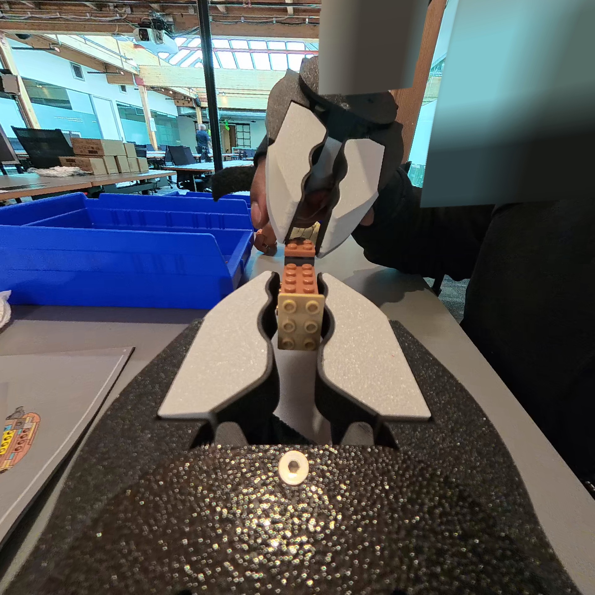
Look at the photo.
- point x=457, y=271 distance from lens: 0.375 m.
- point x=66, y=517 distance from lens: 0.045 m.
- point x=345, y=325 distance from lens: 0.090 m.
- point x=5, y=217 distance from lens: 0.311 m.
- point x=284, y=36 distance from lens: 4.515 m.
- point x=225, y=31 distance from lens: 4.476 m.
